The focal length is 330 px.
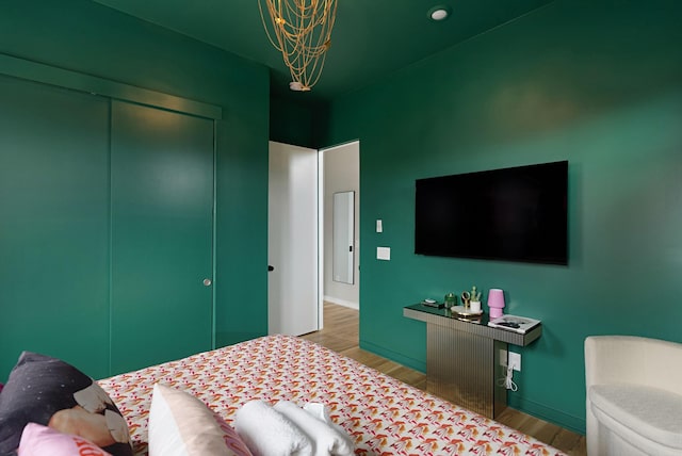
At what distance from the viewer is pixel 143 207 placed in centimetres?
250

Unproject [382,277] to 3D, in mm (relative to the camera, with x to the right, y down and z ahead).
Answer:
(439, 530, 3484)

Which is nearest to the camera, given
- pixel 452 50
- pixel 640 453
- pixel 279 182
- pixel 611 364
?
pixel 640 453

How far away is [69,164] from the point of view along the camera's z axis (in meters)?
2.22

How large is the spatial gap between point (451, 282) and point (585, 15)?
6.92 feet

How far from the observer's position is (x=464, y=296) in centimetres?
264

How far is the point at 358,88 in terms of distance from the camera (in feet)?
12.2

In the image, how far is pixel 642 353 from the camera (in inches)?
66.8

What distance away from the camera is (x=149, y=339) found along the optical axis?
254cm

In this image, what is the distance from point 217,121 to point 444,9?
6.65 ft

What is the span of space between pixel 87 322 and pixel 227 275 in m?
1.04

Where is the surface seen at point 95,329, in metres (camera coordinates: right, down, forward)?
(-1.75, 0.73, 2.33)

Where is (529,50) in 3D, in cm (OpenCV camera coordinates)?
(138, -130, 239)

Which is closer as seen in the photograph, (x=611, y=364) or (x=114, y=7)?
(x=611, y=364)

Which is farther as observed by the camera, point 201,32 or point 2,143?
point 201,32

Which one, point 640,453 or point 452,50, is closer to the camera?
point 640,453

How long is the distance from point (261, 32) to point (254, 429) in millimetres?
2790

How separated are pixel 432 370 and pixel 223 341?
1.84 m

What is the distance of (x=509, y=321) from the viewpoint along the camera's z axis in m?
2.33

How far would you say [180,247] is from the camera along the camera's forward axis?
2682mm

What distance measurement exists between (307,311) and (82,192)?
2680 mm

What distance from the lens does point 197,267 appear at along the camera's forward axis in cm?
278

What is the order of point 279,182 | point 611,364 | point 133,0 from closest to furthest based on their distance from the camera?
point 611,364
point 133,0
point 279,182
